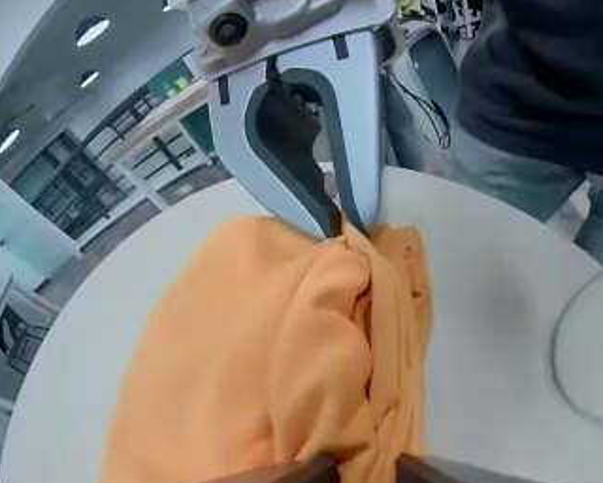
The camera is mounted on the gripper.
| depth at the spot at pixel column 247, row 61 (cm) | 14.3 |
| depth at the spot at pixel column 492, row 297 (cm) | 15.4 |
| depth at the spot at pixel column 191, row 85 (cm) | 186.0 |
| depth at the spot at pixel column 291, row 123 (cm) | 17.5 |
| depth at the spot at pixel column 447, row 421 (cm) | 11.9 |
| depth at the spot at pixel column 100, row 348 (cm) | 34.6 |
